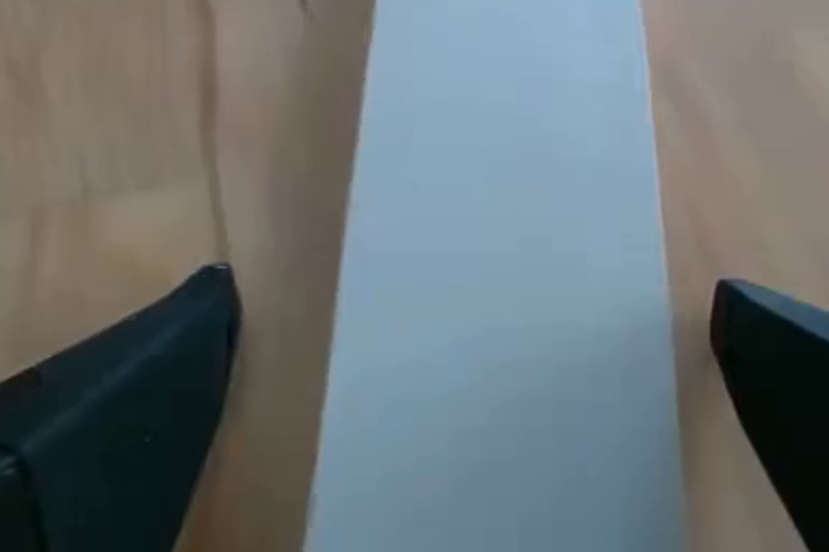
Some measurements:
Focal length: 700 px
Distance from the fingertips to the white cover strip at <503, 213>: 16 mm.
